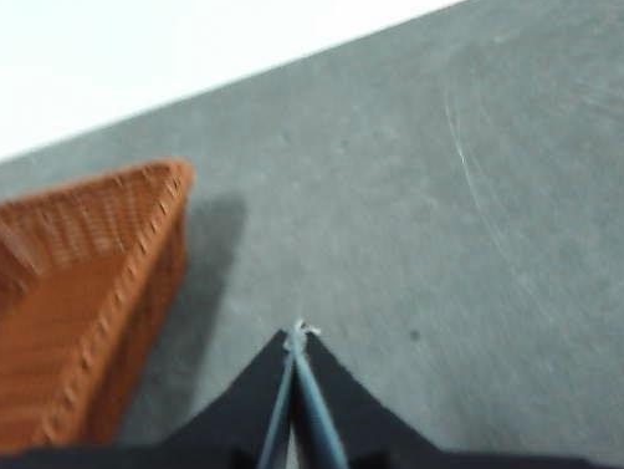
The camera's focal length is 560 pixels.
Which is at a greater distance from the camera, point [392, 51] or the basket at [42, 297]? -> point [392, 51]
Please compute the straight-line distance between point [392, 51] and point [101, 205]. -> 15.5 inches
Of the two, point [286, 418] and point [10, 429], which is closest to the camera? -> point [286, 418]
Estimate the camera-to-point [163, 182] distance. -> 15.7 inches
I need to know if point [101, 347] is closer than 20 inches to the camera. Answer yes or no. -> yes
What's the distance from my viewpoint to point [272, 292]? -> 14.2 inches
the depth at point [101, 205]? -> 16.8 inches
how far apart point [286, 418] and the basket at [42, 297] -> 14.3 inches
